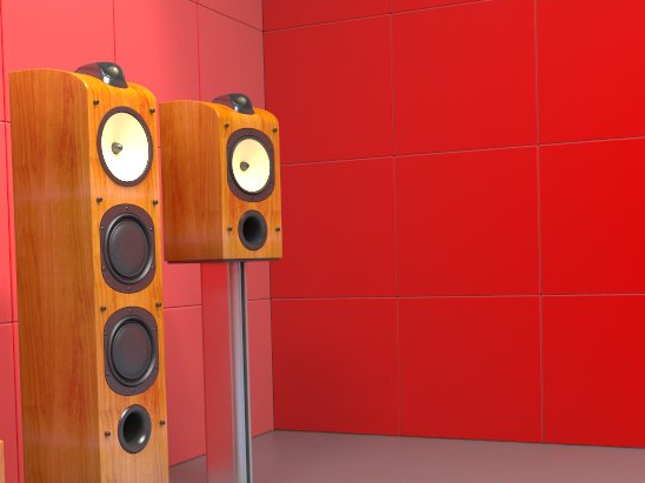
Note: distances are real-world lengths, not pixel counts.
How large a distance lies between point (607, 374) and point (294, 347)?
3.67ft

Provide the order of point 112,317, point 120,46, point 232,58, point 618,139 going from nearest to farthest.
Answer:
point 112,317, point 120,46, point 618,139, point 232,58

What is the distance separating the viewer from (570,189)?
3.52m

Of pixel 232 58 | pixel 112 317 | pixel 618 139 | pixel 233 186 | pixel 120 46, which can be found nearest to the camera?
pixel 112 317

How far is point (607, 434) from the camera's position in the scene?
3461 mm

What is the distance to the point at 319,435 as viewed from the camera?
3.78 meters

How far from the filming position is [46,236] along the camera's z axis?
6.86 feet

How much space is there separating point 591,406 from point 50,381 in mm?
2019

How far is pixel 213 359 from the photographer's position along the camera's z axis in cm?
264

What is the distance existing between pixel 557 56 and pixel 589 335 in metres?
0.92

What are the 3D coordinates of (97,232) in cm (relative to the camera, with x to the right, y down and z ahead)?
(-44, -2, 203)

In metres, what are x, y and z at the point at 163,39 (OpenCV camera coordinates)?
(-0.50, -0.63, 3.28)

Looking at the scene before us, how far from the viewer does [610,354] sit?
3.46 metres

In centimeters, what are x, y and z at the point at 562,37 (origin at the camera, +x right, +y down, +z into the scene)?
(78, -67, 354)

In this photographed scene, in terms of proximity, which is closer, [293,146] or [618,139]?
[618,139]

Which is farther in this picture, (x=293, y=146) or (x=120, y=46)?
(x=293, y=146)

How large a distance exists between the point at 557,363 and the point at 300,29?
151 cm

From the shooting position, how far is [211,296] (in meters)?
2.65

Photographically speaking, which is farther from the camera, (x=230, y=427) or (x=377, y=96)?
(x=377, y=96)

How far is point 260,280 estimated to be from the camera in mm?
3862

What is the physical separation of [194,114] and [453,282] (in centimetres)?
141

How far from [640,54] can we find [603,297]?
0.78 m

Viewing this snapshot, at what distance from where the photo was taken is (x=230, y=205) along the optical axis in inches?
99.7
